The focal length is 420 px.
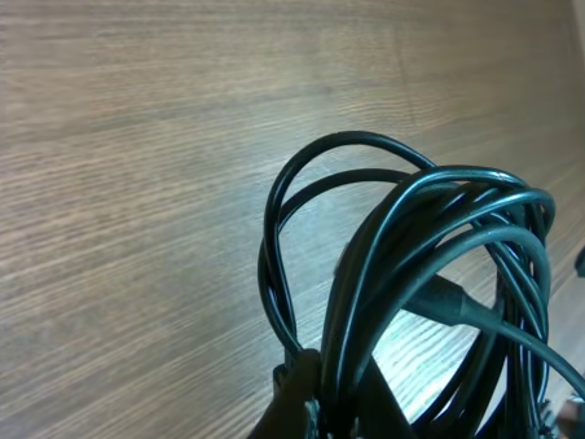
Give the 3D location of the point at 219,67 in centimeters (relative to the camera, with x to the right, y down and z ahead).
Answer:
(-4.6, -9.8, 27.8)

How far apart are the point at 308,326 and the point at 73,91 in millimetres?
203

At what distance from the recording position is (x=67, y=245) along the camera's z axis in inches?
8.81

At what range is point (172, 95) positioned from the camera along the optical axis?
0.851 ft

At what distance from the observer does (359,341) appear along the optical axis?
81mm

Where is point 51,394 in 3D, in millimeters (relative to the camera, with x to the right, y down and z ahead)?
(-116, 85, 215)

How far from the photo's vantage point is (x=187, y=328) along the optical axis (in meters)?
0.253

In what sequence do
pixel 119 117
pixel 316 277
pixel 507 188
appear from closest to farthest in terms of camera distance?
pixel 507 188 → pixel 119 117 → pixel 316 277

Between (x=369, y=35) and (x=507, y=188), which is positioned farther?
(x=369, y=35)

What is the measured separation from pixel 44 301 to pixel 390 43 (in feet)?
1.072

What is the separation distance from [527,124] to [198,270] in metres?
0.460

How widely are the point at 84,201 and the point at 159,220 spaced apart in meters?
0.039

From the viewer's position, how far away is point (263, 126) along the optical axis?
0.292 m

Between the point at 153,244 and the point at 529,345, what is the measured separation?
200 mm

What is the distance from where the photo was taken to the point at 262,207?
0.943 ft

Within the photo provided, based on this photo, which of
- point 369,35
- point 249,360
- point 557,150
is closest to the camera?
point 249,360

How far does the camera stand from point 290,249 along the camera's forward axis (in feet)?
0.975

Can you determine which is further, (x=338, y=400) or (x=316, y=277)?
(x=316, y=277)

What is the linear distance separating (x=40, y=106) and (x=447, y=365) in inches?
14.65

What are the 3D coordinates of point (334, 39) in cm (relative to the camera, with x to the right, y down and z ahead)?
(3.4, -14.4, 33.5)

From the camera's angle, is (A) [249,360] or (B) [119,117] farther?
(A) [249,360]

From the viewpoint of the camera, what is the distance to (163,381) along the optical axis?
9.60 inches

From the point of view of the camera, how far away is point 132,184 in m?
0.244
